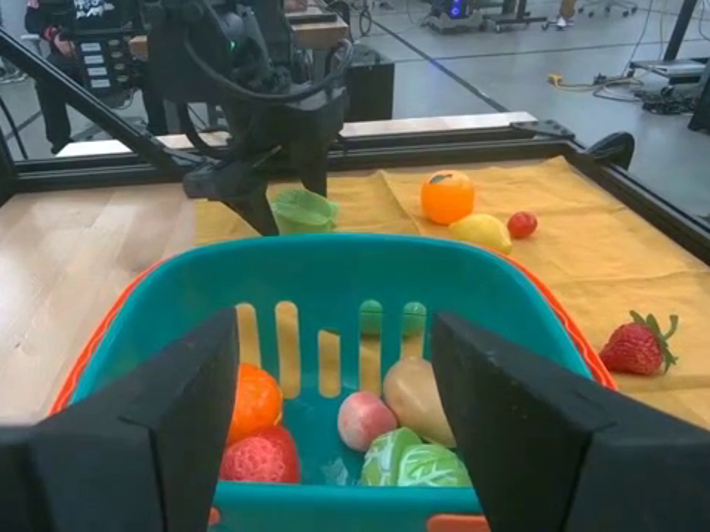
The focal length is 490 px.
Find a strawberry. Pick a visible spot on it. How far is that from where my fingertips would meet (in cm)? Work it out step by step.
Where the fingertips would meet: pixel (335, 348), depth ≈ 10.9 cm
Strawberry: pixel (636, 353), depth ≈ 30.9 cm
Ahead = object depth − fingertip depth = 30.9 − 10.9 = 20.0 cm
Right of the fingertips ≈ 21.4 cm
Down from the fingertips ≈ 3.8 cm
Total distance = √(ahead² + right² + down²) = √(20.0² + 21.4² + 3.8²) = 29.5 cm
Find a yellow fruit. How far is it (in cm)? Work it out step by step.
Position in the image: (478, 229)
Edges: (456, 222), (510, 238)
Apparent size = √((510 − 456)² + (238 − 222)²) = 56 px
Real size ≈ 4.7 cm
Depth = focal length × real size / apparent size = 490 × 4.7 / 56 = 41.1 cm
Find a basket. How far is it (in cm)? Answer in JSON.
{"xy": [327, 272], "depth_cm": 29.0}
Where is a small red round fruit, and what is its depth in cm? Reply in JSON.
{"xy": [521, 223], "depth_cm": 45.3}
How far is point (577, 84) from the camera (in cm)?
352.5
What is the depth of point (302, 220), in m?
0.441
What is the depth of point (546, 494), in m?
0.068
